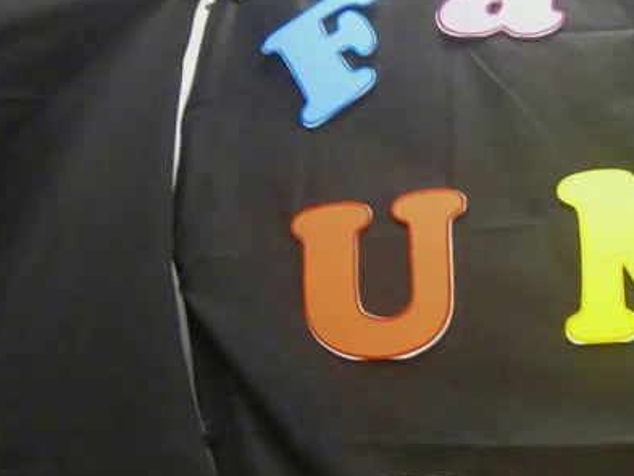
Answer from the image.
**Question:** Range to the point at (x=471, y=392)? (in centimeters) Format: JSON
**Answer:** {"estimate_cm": 67.1}

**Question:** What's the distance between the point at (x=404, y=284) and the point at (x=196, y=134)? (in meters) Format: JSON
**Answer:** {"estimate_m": 0.593}

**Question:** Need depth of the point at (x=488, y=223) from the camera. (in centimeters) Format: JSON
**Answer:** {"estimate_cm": 71.3}

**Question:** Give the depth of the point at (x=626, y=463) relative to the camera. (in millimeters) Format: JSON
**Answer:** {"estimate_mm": 530}

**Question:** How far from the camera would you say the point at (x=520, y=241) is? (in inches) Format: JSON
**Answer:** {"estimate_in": 26.8}

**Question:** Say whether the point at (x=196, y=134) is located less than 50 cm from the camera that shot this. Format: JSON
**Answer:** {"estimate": false}

